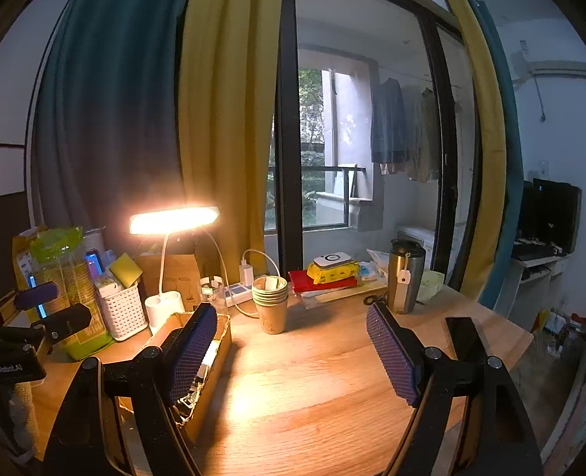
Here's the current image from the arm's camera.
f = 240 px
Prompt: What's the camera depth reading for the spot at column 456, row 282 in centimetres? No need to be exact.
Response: 103 cm

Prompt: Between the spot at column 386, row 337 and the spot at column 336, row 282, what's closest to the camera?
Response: the spot at column 386, row 337

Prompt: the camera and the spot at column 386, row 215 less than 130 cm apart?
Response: no

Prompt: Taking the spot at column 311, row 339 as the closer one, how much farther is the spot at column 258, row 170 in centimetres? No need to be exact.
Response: 13 cm

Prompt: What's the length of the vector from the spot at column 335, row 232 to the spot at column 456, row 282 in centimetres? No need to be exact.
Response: 150 cm

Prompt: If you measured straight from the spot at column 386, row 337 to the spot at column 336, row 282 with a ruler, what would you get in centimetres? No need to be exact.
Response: 54 cm

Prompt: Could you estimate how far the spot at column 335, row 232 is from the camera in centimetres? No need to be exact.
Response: 244 cm

